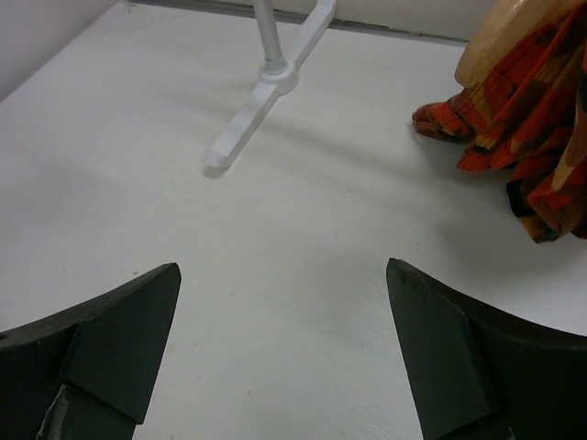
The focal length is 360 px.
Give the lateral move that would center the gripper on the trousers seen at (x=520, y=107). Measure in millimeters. right: 161 millimetres
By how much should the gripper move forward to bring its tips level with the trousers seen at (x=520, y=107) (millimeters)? 138 millimetres
